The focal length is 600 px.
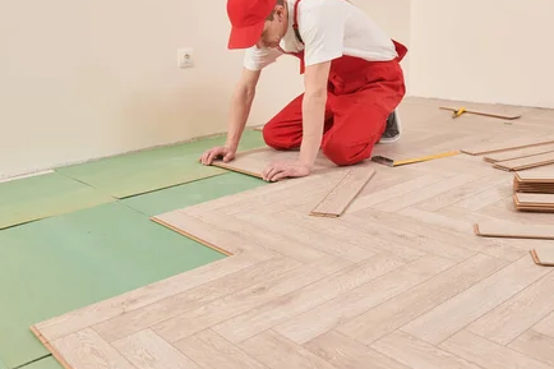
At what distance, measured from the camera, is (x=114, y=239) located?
2071 millimetres

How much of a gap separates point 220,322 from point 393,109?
1.88 m

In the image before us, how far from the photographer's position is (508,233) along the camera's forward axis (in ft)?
6.32

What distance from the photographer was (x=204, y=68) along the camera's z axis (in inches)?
141

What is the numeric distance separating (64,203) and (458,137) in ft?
6.90

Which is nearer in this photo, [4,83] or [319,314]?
[319,314]

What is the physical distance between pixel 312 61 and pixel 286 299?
4.06ft

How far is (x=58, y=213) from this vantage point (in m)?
2.36

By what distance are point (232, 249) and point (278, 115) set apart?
1.46 m

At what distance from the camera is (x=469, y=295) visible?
156cm

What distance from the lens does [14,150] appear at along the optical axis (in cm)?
294

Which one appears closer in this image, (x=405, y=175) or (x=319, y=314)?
(x=319, y=314)

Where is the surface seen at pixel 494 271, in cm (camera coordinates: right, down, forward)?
(60, 24, 169)

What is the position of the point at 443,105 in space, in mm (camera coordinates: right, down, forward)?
(1214, -577, 4453)

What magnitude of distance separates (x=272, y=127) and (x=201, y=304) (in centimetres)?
176

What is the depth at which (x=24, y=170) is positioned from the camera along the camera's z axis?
2.99 metres

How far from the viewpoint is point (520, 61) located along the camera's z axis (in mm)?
4226

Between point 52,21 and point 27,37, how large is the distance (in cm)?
15

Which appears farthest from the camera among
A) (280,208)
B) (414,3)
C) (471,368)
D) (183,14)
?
(414,3)

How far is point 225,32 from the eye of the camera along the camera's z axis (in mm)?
3624

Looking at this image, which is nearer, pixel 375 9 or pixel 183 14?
pixel 183 14

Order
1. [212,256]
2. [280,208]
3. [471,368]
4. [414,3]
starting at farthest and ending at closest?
[414,3]
[280,208]
[212,256]
[471,368]

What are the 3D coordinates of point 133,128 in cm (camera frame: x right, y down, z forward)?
(-80, -31, 335)
